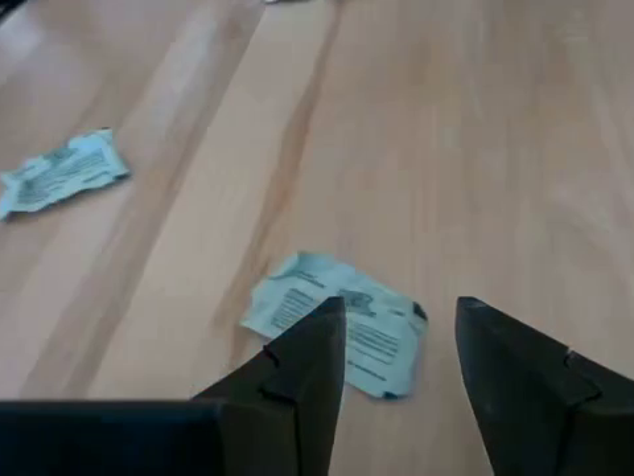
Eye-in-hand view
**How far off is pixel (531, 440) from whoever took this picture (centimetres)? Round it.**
About 7 cm.

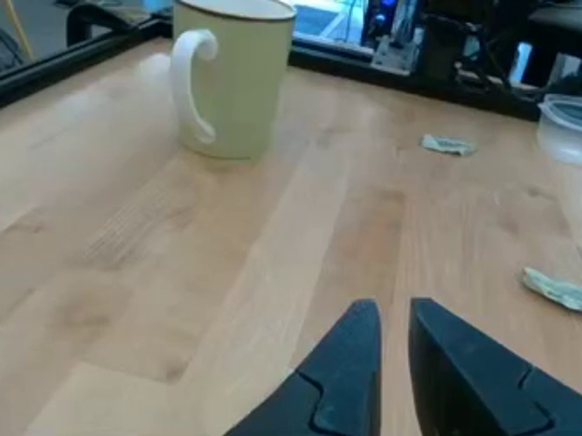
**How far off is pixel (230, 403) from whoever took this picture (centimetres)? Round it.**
About 26 cm.

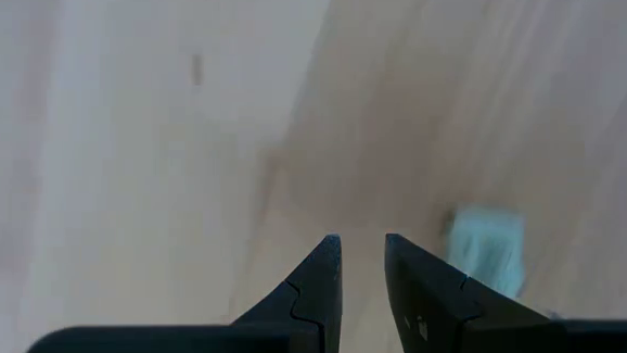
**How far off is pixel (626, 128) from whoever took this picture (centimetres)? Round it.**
About 10 cm.

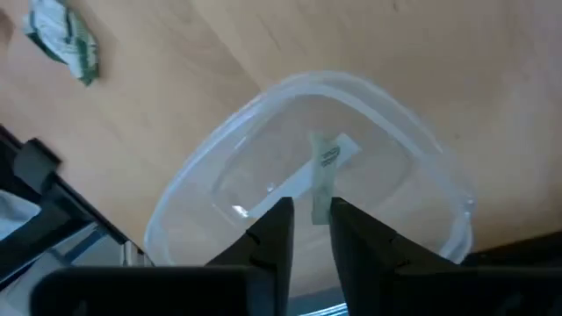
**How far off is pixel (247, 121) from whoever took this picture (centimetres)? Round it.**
About 15 cm.

